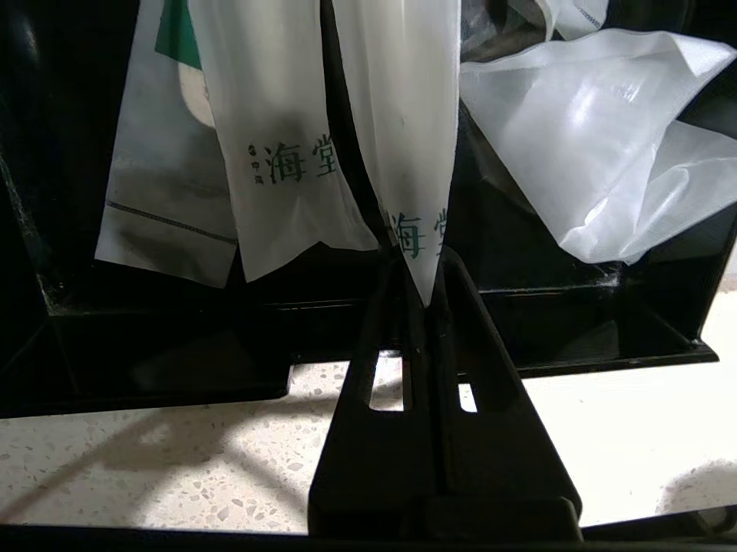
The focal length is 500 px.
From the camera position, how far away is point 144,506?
0.208 m

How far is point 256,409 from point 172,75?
4.82 inches

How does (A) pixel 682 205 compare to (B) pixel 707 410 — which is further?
(B) pixel 707 410

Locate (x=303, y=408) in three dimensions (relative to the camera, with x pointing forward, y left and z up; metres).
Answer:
(0.197, 0.026, -0.052)

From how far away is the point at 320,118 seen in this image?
128mm

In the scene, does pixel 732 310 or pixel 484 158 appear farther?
pixel 732 310

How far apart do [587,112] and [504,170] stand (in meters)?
0.037

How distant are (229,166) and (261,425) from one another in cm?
11.2

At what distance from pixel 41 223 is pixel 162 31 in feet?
0.220

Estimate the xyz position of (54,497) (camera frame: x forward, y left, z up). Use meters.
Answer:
(0.200, 0.126, -0.089)

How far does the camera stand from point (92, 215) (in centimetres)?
14.8

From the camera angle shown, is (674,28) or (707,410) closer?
(674,28)

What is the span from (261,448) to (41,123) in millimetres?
137

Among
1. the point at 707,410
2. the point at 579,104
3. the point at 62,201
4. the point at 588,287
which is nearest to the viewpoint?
the point at 579,104

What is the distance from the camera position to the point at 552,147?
0.127 metres

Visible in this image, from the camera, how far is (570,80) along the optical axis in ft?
0.397

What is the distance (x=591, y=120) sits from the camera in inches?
4.81

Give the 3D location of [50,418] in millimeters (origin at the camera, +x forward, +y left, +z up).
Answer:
(185, 118, -53)

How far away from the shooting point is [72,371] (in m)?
0.137

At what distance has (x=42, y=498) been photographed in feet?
0.657

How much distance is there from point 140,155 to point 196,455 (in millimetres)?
121

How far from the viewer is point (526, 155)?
0.433 feet

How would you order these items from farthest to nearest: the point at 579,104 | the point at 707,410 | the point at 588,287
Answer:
1. the point at 707,410
2. the point at 588,287
3. the point at 579,104
